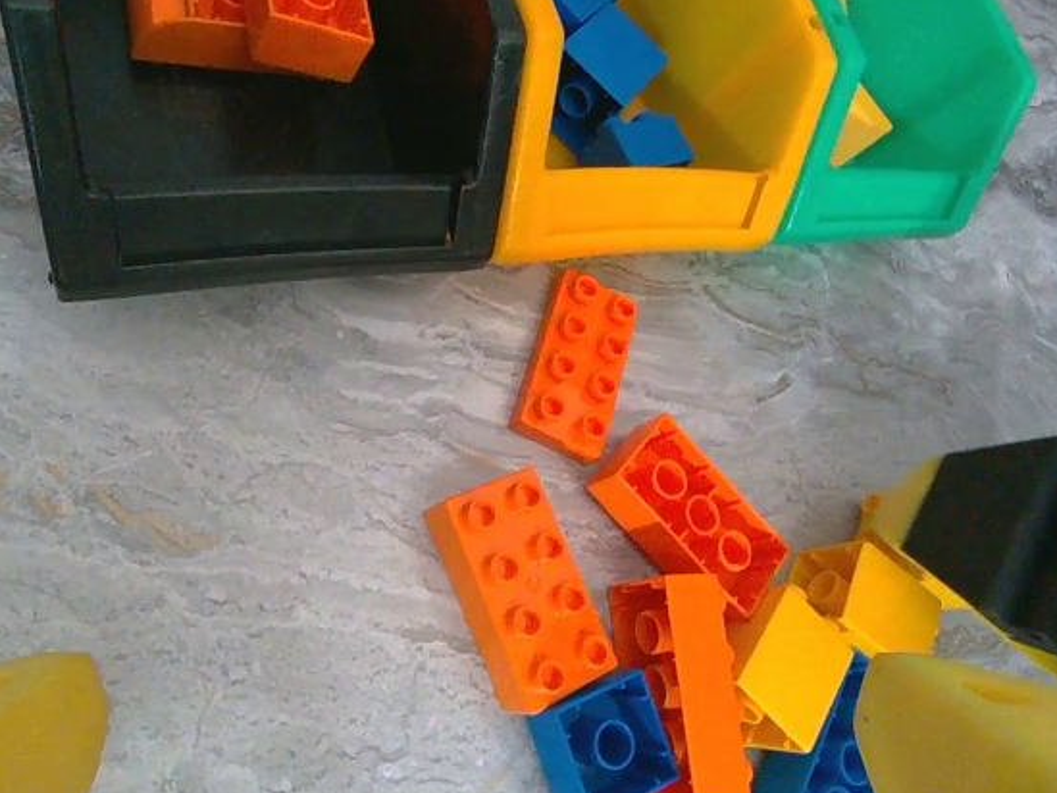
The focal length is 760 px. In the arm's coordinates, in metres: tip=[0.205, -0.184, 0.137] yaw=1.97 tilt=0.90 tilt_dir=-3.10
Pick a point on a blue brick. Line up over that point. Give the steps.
Blue brick: pixel (649, 141)
Spot straight below the gripper: (291, 701)
Offset right in the image ≈ 0.101 m
Offset up in the image ≈ 0.188 m
Image right, in the arm's axes = (cos(yaw), sin(yaw)) = (cos(1.97), sin(1.97)) = (-0.389, 0.921)
Image up, in the arm's axes = (-sin(yaw), cos(yaw)) = (-0.921, -0.389)
Move = offset right × image right + offset up × image up = 0.101 × (-0.389, 0.921) + 0.188 × (-0.921, -0.389) = (-0.212, 0.020) m
Target = tip + move = (0.205, -0.184) + (-0.212, 0.020) = (-0.007, -0.164) m
Length of the move = √((-0.212)² + 0.020²) = 0.213 m
Lined up before moving (within 0.02 m)? 0.213 ≥ 0.02, so no
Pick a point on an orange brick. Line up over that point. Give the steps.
Orange brick: pixel (534, 622)
Spot straight below the gripper: (291, 701)
Offset right in the image ≈ 0.061 m
Offset up in the image ≈ 0.022 m
Image right, in the arm's axes = (cos(yaw), sin(yaw)) = (cos(1.97), sin(1.97)) = (-0.389, 0.921)
Image up, in the arm's axes = (-sin(yaw), cos(yaw)) = (-0.921, -0.389)
Move = offset right × image right + offset up × image up = 0.061 × (-0.389, 0.921) + 0.022 × (-0.921, -0.389) = (-0.044, 0.048) m
Target = tip + move = (0.205, -0.184) + (-0.044, 0.048) = (0.161, -0.136) m
Length of the move = √((-0.044)² + 0.048²) = 0.065 m
Lined up before moving (within 0.02 m)? 0.065 ≥ 0.02, so no
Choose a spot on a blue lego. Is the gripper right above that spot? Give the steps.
Blue lego: pixel (603, 747)
Spot straight below the gripper: (291, 701)
Offset right in the image ≈ 0.086 m
Offset up in the image ≈ -0.011 m
Image right, in the arm's axes = (cos(yaw), sin(yaw)) = (cos(1.97), sin(1.97)) = (-0.389, 0.921)
Image up, in the arm's axes = (-sin(yaw), cos(yaw)) = (-0.921, -0.389)
Move = offset right × image right + offset up × image up = 0.086 × (-0.389, 0.921) + (-0.011) × (-0.921, -0.389) = (-0.023, 0.083) m
Target = tip + move = (0.205, -0.184) + (-0.023, 0.083) = (0.182, -0.101) m
Length of the move = √((-0.023)² + 0.083²) = 0.086 m
Lined up (within 0.02 m)? 0.086 ≥ 0.02, so no
